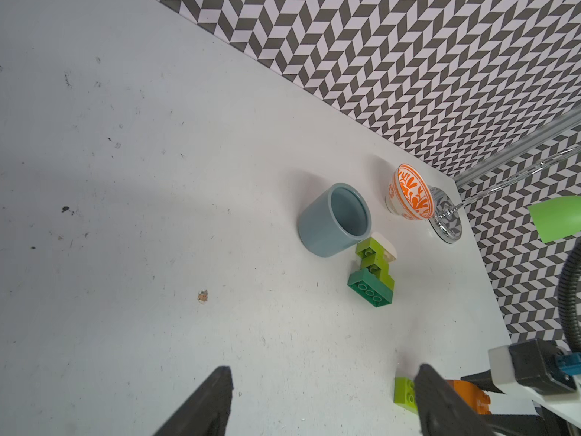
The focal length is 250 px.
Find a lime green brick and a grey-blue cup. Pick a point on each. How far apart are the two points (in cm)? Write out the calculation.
Lime green brick: at (405, 396), depth: about 34.2 cm
Grey-blue cup: at (328, 223), depth: about 30.6 cm
Offset in the image plane: about 24.5 cm
Depth offset = 34.2 - 30.6 = 3.6 cm
Straight-line distance = sqrt(offset in the image plane^2 + depth offset^2) = sqrt(24.5^2 + 3.6^2) = 24.8 cm
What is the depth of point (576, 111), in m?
0.656
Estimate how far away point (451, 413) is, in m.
0.067
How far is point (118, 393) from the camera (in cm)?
18.9
